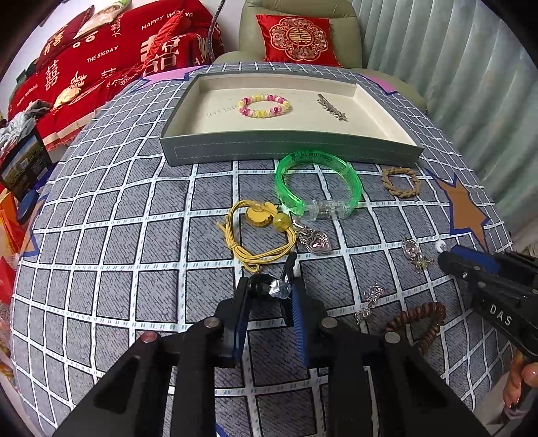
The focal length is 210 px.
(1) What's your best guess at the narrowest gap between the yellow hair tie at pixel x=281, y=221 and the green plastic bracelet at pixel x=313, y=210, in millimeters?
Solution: 9
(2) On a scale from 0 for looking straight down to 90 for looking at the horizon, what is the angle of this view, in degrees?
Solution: 34
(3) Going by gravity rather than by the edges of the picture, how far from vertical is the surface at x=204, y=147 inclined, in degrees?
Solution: 1
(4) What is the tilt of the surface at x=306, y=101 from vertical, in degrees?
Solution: 89
